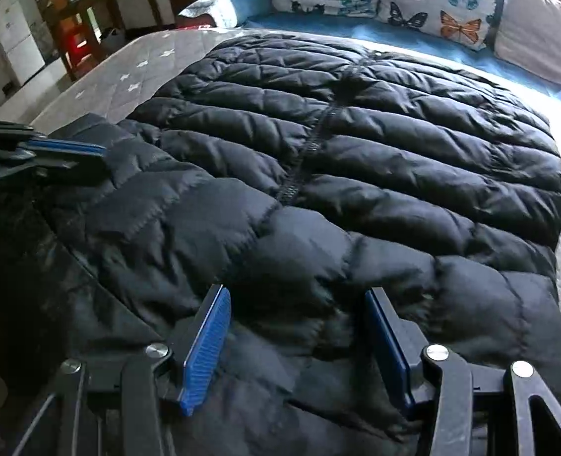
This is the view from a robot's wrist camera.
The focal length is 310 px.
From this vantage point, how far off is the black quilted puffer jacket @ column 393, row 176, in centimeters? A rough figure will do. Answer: Somewhere near 22 centimeters.
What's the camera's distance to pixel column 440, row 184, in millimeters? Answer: Somewhere near 204 millimeters.
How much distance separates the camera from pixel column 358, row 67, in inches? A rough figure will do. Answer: That's 12 inches.
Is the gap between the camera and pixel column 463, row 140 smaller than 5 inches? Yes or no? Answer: no
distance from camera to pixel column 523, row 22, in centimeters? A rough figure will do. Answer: 88 centimeters from the camera.
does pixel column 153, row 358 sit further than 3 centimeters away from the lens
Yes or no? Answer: yes
